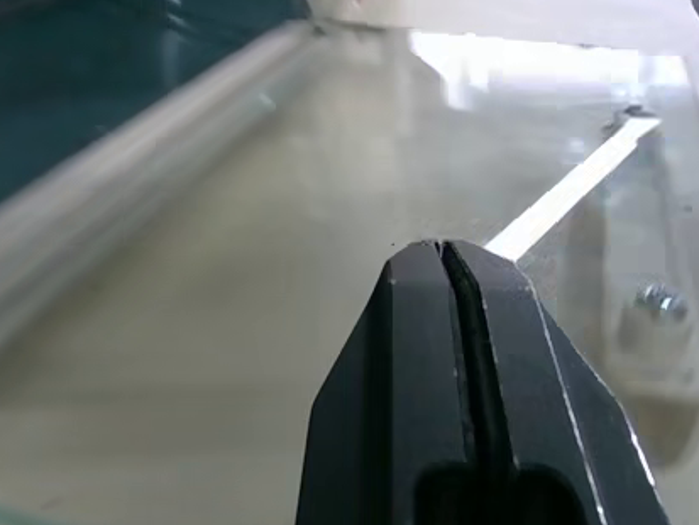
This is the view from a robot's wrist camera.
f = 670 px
### i need the depth for the spot at x=489, y=326
Measure in centimetres. Tell me briefly.
Estimated at 7.1 cm.

### What's the range from the camera to the spot at x=158, y=190? Measure in centimetres. Tell me briefly.
20.5 cm, roughly.

### Can you tell how far the spot at x=469, y=341 is from the camera? Measure in centimetres. Answer in a sentence.
It's 7.1 cm away.

### depth from camera for the spot at x=24, y=309
Measure in centimetres. Tell me briefly.
About 15.7 cm.

